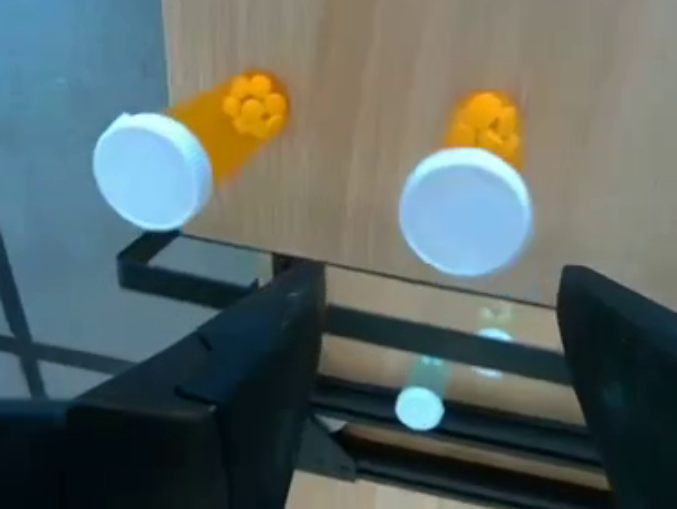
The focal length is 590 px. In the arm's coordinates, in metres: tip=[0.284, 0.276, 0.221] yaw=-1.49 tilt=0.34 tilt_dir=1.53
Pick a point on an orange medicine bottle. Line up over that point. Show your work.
Orange medicine bottle: pixel (166, 155)
Where the gripper would land: (460, 266)
Error right in the image ≈ -0.066 m
Error up in the image ≈ 0.020 m
Image right, in the arm's axes = (cos(yaw), sin(yaw)) = (cos(-1.49), sin(-1.49)) = (0.081, -0.997)
Image up, in the arm's axes = (-sin(yaw), cos(yaw)) = (0.997, 0.081)
Move = error right * image right + error up * image up = -0.066 * (0.081, -0.997) + 0.020 * (0.997, 0.081) = (0.015, 0.067) m
New position = tip + move = (0.284, 0.276) + (0.015, 0.067) = (0.299, 0.343) m
Distance to move = sqrt(0.015^2 + 0.067^2) = 0.069 m
Lined up to begin with (within 0.02 m)? 0.069 >= 0.02, so no
